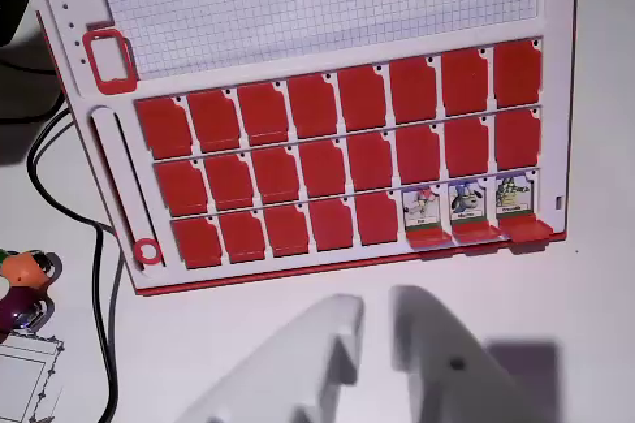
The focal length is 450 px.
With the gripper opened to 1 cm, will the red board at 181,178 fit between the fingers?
nope
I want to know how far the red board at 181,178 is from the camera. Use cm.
roughly 29.4 cm
